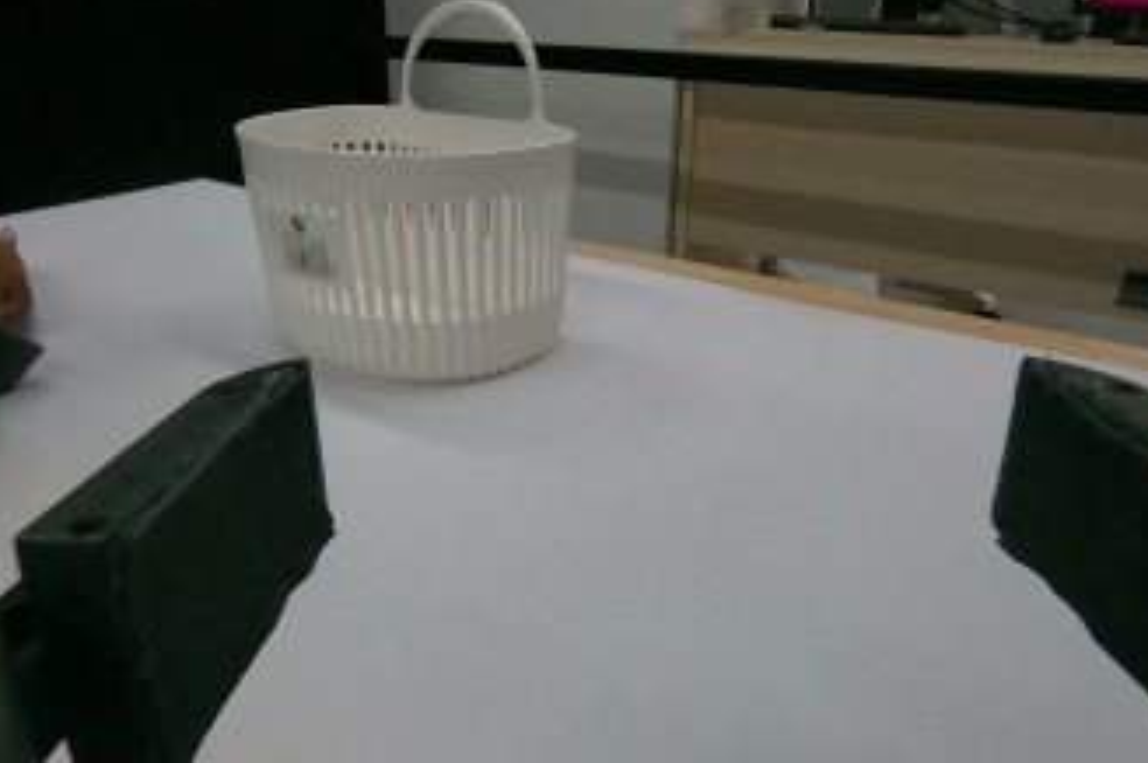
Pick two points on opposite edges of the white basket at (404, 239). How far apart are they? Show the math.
True size ≈ 14.0 cm
Opposite edges: (255, 231), (571, 168)
Size in the image = sqrt((571 - 255)^2 + (231 - 168)^2) = 322 px
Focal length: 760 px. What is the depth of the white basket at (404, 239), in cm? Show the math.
Distance = focal length * true size / size in the image = 760 * 14.0 / 322 = 33.0 cm
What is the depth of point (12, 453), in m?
0.274
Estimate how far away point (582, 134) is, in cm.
158.9
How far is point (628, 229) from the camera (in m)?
1.620
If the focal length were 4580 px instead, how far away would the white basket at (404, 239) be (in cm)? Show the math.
Distance = focal length * true size / size in the image = 4580 * 14.0 / 322 = 199.1 cm
